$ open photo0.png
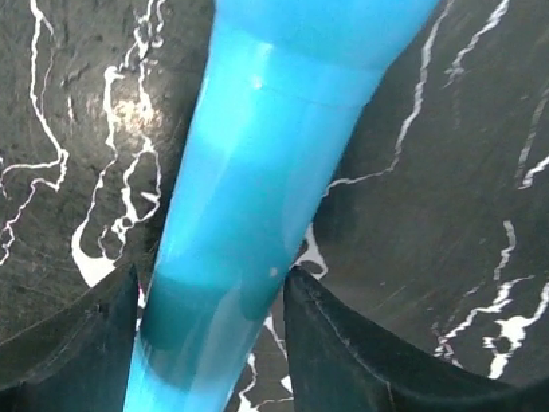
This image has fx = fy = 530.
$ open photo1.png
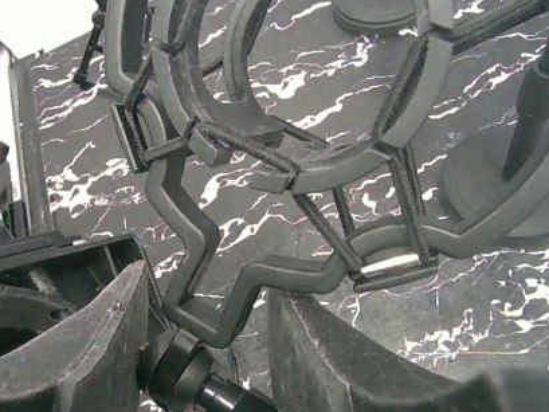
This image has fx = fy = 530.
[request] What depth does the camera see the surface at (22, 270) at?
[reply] 20.3 centimeters
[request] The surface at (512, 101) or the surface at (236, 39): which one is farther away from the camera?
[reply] The surface at (512, 101)
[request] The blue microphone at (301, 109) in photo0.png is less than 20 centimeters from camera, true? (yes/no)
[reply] Yes
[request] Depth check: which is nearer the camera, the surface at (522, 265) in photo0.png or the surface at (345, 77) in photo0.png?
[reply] The surface at (345, 77) in photo0.png
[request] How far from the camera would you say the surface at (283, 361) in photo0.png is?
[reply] 18.0 centimeters
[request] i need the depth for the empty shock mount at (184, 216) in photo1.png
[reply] 11.8 centimeters
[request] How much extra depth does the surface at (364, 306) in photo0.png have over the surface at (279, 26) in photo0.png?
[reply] 7.7 centimeters
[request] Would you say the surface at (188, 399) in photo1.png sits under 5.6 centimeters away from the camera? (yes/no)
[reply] No
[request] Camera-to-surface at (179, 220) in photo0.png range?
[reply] 12.4 centimeters
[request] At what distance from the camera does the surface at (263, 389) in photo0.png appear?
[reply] 18.6 centimeters
